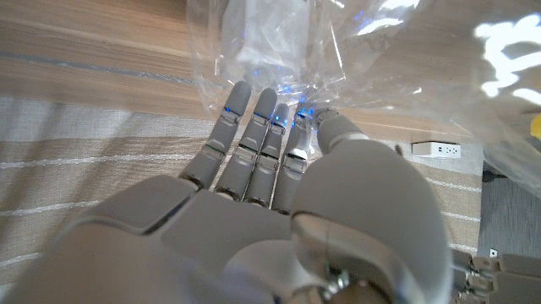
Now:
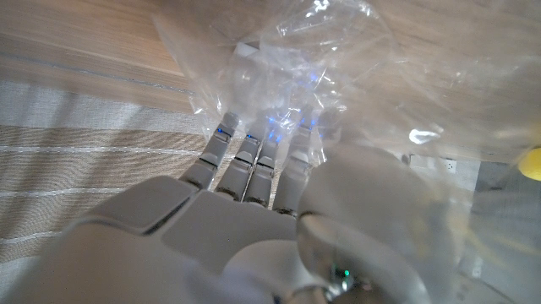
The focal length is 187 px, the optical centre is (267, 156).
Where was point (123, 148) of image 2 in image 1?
[114, 156]
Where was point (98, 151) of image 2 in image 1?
[87, 162]
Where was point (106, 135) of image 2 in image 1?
[96, 144]
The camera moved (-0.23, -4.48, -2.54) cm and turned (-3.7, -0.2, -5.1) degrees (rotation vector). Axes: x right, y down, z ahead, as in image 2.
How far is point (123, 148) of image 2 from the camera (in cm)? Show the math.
In image 1: (114, 156)
Lens distortion: small
Corrected for the turn = (114, 156) rotated by (3.7, 0.2, 5.1) degrees = (116, 130)
Disparity in y = 130 - 148 = -18 px
Pixels from centre = 130 - 156 = -26 px
Depth = (focal length * move down - pixels from centre * move ahead) / disparity = (187 * (-4.48) - (-26) * (-2.54)) / (-18) = (-837.76 - 66.04) / (-18) = -903.8 / (-18) = 50.2 cm
